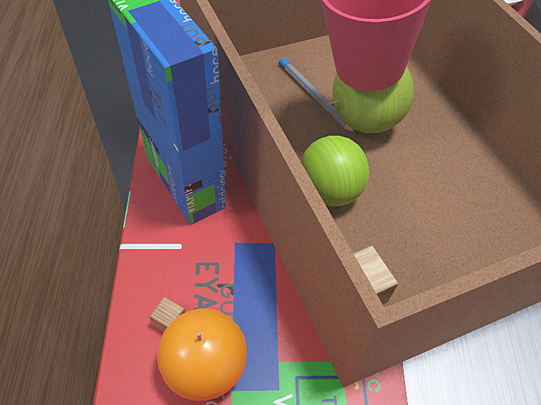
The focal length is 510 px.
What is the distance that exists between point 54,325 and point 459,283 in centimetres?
65.3

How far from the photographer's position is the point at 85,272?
90.6cm

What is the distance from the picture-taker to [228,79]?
1.367 ft

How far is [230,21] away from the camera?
534mm

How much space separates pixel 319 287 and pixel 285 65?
0.964ft

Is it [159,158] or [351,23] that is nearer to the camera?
[351,23]

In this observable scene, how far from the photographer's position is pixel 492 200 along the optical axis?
47.4 centimetres

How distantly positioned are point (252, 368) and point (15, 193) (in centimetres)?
41.6

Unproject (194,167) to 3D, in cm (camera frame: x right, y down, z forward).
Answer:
(-5.9, -2.7, 39.0)

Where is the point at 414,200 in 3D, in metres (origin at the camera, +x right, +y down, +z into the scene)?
(0.134, -0.002, 0.470)

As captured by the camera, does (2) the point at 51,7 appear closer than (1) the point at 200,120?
No

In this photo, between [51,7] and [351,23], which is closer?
[351,23]

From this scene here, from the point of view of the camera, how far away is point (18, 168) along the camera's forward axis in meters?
0.638

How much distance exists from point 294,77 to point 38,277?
1.470ft

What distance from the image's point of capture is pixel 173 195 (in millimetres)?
456

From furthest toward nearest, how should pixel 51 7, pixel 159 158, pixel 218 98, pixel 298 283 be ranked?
pixel 51 7
pixel 159 158
pixel 298 283
pixel 218 98

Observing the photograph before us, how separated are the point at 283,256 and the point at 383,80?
16.9cm

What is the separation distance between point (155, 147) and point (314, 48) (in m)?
0.254

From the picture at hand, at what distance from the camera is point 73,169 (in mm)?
840

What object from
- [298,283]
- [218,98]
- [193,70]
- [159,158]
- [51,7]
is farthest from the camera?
[51,7]

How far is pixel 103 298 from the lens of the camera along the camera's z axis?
1.024 metres

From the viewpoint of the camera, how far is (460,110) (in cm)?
54.1

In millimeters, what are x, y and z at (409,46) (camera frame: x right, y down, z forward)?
(109, -123, 398)
